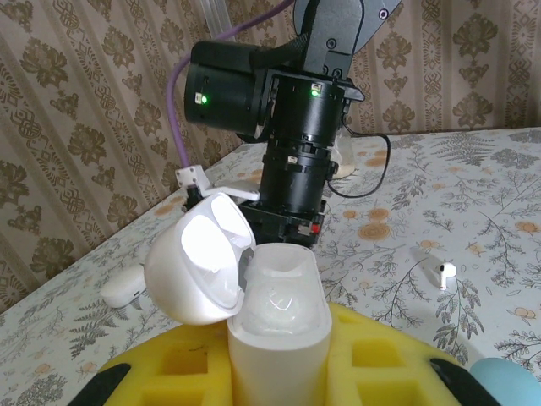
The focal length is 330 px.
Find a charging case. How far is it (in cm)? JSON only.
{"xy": [279, 309], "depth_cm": 6.5}
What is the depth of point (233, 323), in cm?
6.3
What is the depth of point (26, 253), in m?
0.50
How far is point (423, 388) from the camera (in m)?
0.05
